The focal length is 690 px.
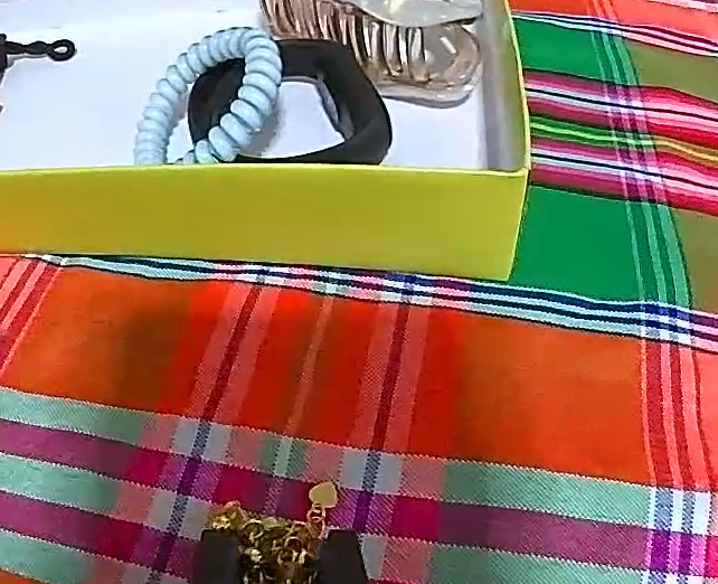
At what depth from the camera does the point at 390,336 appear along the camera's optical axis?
15.8 cm

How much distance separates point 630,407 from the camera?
144 mm

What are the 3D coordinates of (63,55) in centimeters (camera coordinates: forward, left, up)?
(25.2, 11.7, 10.1)

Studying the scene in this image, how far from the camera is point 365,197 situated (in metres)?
0.152

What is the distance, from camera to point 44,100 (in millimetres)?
235

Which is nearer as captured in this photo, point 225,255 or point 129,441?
point 129,441

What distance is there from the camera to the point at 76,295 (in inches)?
6.66

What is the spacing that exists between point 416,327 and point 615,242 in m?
0.064

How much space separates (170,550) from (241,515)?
0.016m

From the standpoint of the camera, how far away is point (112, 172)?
15.3 centimetres

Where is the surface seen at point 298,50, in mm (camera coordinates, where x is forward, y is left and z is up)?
(213, 18, 78)

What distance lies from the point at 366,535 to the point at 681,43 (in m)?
0.247

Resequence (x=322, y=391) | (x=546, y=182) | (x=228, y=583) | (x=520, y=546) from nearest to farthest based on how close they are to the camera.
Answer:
1. (x=228, y=583)
2. (x=520, y=546)
3. (x=322, y=391)
4. (x=546, y=182)

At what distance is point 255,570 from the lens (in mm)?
115

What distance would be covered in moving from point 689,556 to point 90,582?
0.121 meters

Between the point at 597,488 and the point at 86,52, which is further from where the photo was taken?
the point at 86,52

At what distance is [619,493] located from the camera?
13.0cm

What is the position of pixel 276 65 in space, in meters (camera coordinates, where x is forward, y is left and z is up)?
(0.177, 0.021, 0.061)

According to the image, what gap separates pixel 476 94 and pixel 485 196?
0.280 feet

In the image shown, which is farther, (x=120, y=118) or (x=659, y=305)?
(x=120, y=118)

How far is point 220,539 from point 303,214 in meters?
0.080

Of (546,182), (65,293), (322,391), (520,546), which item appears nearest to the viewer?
(520,546)

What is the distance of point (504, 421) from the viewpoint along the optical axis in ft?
0.467
